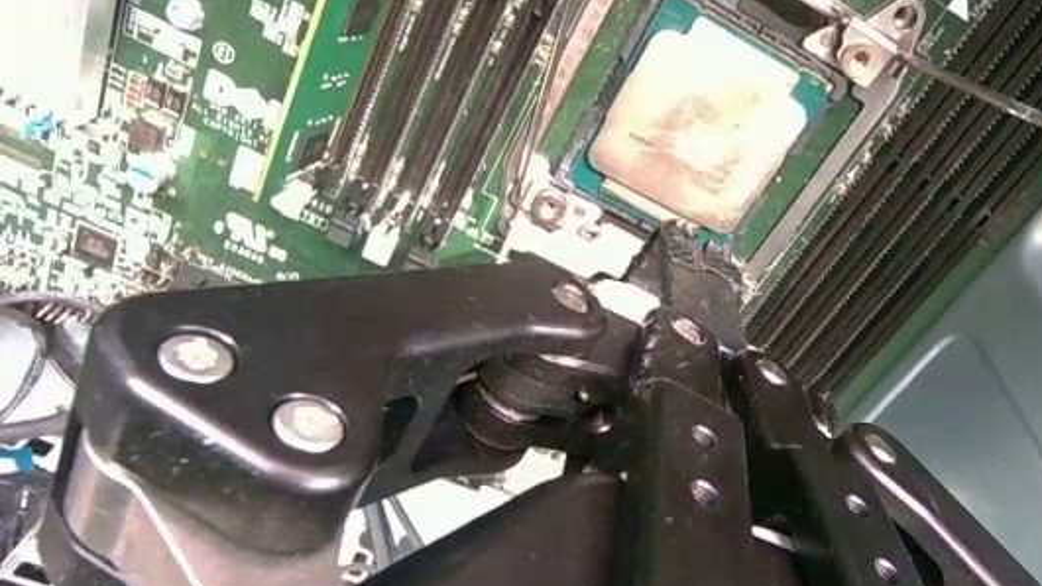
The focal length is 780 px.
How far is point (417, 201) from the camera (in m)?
0.205
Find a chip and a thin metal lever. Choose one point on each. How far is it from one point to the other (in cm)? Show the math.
Chip: at (710, 122), depth ≈ 18.7 cm
Thin metal lever: at (1023, 113), depth ≈ 18.8 cm
Gap across the image ≈ 7.6 cm
Depth gap = 18.8 - 18.7 = 0.1 cm
Straight-line distance = sqrt(gap across the image^2 + depth gap^2) = sqrt(7.6^2 + 0.1^2) = 7.6 cm
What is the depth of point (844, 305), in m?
0.223
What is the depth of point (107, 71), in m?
0.191
